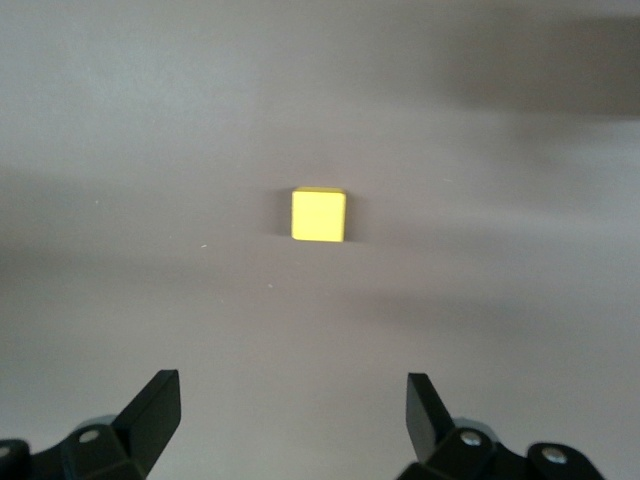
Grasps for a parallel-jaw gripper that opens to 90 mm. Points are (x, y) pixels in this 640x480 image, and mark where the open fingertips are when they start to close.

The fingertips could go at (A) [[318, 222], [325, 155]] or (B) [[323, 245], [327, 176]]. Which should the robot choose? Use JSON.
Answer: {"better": "B", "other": "finger_hits_object"}

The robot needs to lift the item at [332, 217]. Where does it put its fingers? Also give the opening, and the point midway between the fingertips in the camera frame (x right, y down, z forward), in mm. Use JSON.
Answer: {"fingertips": [[285, 211], [353, 212]], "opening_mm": 72, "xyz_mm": [-3, -32, 413]}

